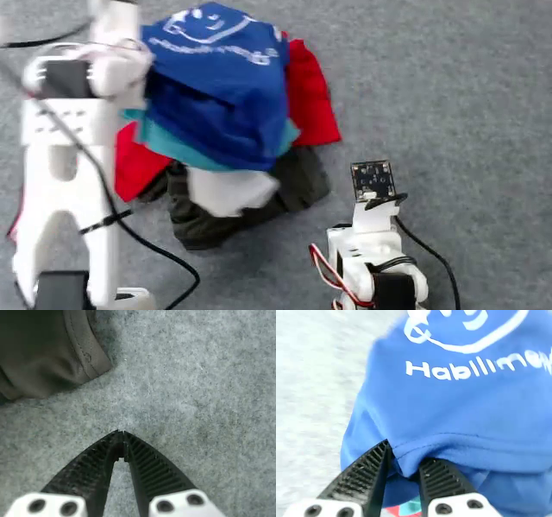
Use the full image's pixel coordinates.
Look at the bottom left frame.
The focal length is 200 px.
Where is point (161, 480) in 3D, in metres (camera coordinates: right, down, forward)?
(0.012, 0.031, 0.087)

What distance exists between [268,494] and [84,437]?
13.6 centimetres

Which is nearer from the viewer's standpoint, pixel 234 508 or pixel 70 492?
pixel 70 492

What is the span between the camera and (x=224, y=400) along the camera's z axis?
0.464 feet

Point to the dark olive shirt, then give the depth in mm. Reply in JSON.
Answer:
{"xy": [43, 352], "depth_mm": 135}

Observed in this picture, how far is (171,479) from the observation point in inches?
3.41

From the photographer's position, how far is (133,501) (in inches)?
5.39

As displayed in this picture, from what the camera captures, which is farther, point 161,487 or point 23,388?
point 23,388

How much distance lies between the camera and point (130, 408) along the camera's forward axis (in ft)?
0.46

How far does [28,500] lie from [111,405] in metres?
0.08

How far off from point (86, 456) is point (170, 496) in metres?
0.05

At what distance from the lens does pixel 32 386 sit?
0.14 metres

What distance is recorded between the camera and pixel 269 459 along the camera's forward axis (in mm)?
139

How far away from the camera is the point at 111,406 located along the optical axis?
141mm

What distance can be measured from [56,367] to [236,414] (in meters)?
0.13

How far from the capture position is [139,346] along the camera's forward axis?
5.67 inches

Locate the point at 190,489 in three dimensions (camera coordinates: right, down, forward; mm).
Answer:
(22, 32, 80)
